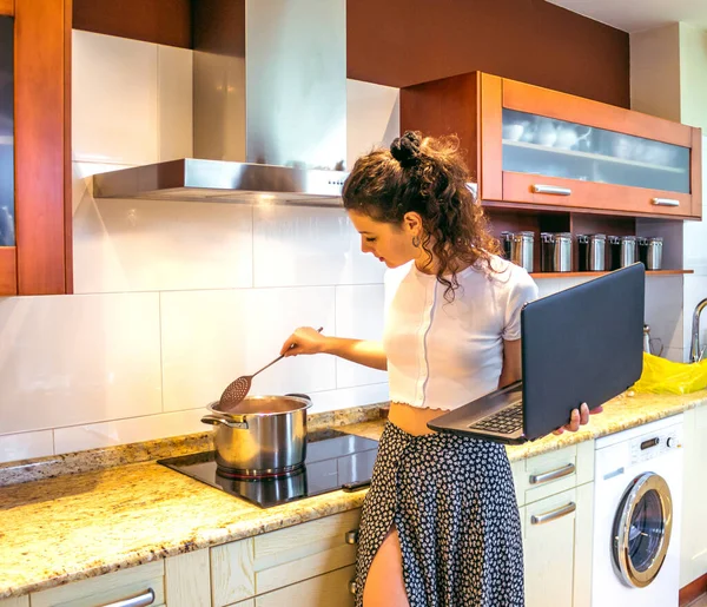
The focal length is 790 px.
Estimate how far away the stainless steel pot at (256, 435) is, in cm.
202.9
